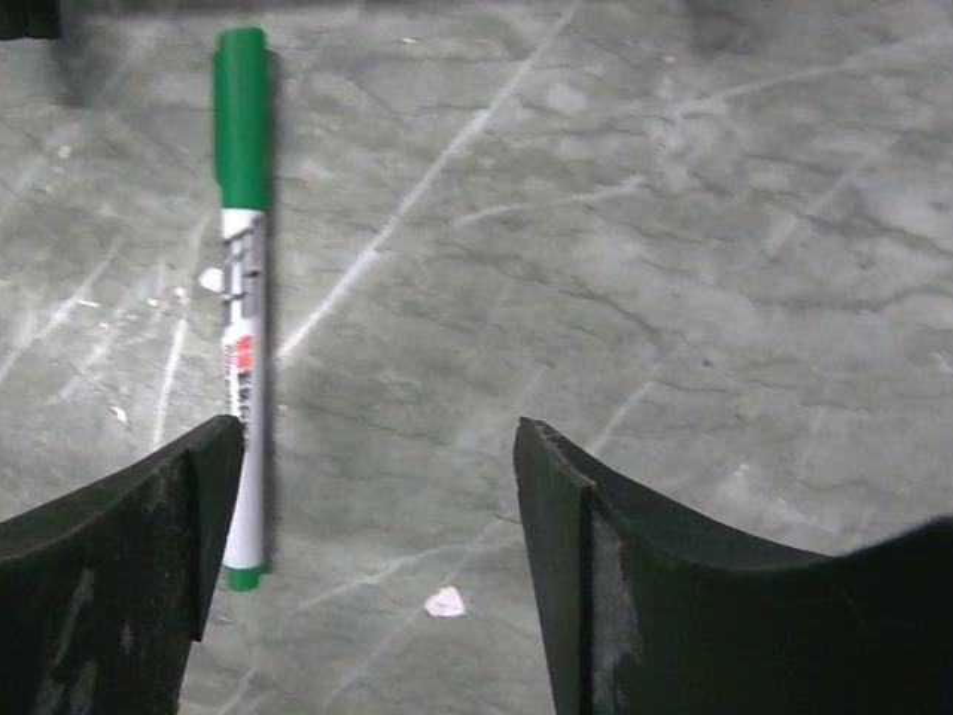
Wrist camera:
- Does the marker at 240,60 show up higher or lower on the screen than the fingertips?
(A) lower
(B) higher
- B
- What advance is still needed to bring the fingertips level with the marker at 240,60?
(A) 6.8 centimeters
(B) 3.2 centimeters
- A
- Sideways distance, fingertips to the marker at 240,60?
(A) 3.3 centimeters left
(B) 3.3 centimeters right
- A
